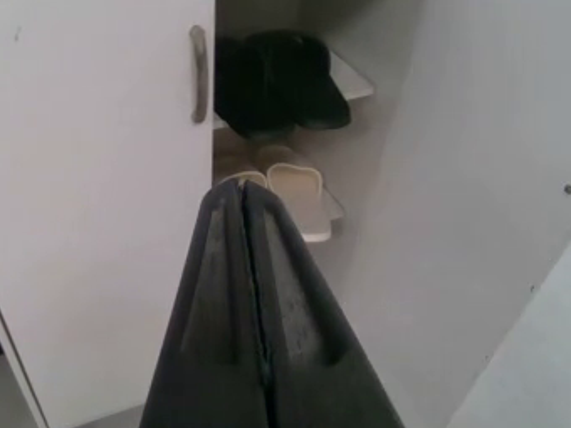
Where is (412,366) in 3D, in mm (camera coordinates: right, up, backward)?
(168, -208, -774)

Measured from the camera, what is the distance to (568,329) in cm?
110.7

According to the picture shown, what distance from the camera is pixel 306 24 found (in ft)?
2.444

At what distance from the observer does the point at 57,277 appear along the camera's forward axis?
0.530 metres

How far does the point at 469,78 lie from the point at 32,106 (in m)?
0.411

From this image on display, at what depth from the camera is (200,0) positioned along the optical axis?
42.7cm

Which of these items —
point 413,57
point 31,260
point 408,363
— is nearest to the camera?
point 31,260

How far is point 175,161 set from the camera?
51.1 centimetres

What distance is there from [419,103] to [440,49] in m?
0.063

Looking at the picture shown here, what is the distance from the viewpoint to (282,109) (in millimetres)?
613

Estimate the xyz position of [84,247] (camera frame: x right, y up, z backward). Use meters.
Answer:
(-0.200, -0.034, -0.522)

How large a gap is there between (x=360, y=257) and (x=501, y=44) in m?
0.347

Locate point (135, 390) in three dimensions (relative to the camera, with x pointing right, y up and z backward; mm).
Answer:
(-204, -240, -715)

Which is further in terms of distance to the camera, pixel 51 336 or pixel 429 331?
pixel 429 331

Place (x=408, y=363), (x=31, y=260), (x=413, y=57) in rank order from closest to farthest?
(x=31, y=260) → (x=413, y=57) → (x=408, y=363)

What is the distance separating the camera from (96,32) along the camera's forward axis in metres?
0.401

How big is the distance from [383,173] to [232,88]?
8.49 inches

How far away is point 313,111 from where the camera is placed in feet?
2.008

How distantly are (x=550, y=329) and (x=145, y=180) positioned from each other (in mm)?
896

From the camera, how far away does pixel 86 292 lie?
1.845 feet

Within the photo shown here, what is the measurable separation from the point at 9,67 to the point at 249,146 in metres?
0.476

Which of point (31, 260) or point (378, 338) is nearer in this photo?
point (31, 260)
